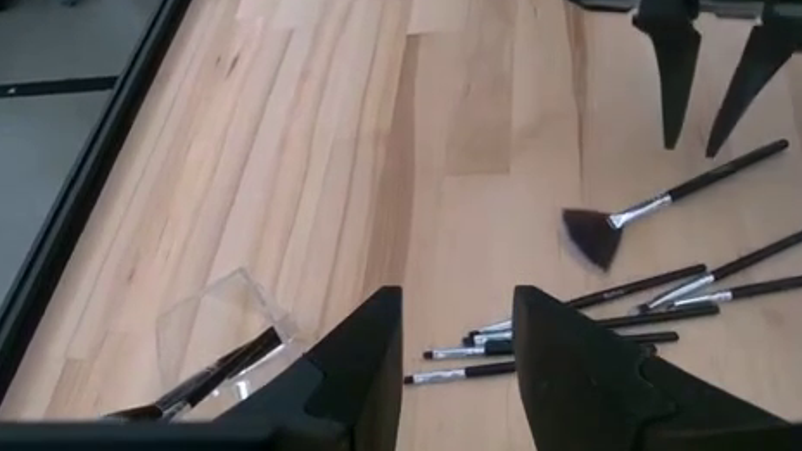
### In the camera image, which one lacks the other on its left side: the long dark handle at pixel (771, 149) or the slim dark makeup brush at pixel (595, 228)?
The slim dark makeup brush.

### If a level laser beam moves downward across the image from its top, which of the long dark handle at pixel (771, 149) or the slim dark makeup brush at pixel (595, 228) does it cross first?
The long dark handle.

### In a copy of this image mirrored left-to-right, is the slim dark makeup brush at pixel (595, 228) to the left or right of the long dark handle at pixel (771, 149)?
Right.

